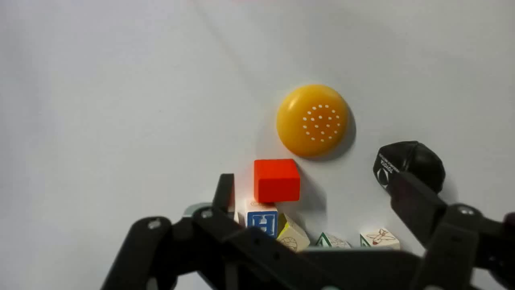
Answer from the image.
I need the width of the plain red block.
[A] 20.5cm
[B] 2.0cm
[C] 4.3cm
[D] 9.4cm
[C]
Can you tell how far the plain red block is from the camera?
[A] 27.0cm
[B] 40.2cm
[A]
